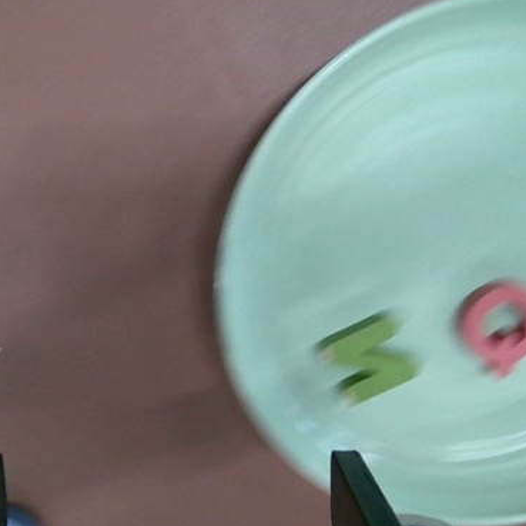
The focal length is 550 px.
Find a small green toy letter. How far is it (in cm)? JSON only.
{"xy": [354, 344], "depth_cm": 22.1}
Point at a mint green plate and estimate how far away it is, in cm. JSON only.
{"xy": [472, 150], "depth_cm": 20.5}
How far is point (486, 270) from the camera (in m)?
0.216
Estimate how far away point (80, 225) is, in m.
0.223
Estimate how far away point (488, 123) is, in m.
0.202
